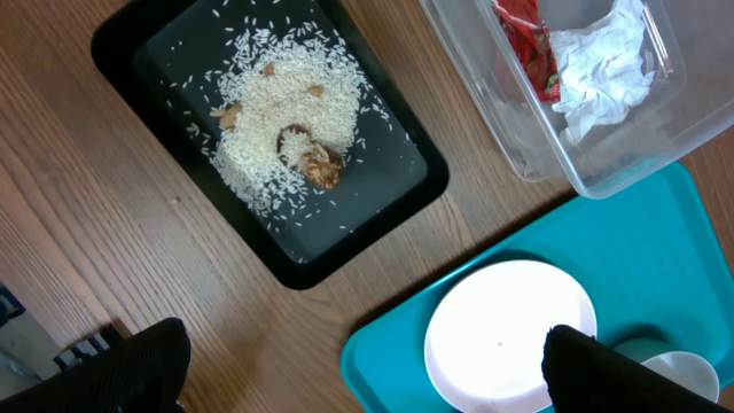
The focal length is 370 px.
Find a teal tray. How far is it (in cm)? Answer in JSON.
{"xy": [633, 242], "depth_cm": 40.0}
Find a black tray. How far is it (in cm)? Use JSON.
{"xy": [158, 41], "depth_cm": 32.0}
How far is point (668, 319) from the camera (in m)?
0.425
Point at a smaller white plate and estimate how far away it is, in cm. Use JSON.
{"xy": [498, 313], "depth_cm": 40.2}
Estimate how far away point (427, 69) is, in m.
0.346
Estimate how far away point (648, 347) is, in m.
0.404
